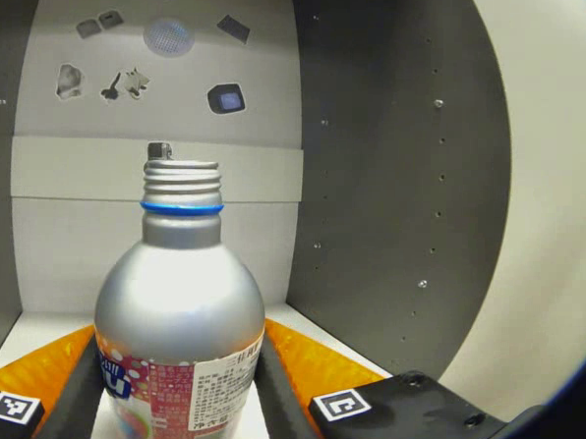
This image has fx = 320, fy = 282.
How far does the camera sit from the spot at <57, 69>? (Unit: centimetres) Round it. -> around 22 cm
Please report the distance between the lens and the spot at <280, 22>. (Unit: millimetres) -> around 344 mm
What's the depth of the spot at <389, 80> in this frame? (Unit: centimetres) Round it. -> around 25 cm
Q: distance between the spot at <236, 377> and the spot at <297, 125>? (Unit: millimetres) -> around 332 mm
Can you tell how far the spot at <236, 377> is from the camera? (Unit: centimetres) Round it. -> around 10 cm
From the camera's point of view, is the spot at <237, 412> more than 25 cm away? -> no
